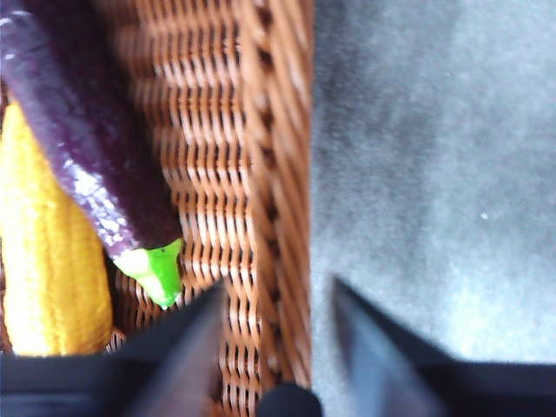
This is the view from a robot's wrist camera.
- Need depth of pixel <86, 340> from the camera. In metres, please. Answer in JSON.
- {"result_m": 0.183}
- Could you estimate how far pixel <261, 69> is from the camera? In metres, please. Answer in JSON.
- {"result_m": 0.088}
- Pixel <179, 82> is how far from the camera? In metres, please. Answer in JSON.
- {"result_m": 0.158}
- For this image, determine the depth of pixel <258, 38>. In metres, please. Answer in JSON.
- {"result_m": 0.087}
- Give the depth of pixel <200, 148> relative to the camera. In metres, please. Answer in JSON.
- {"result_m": 0.158}
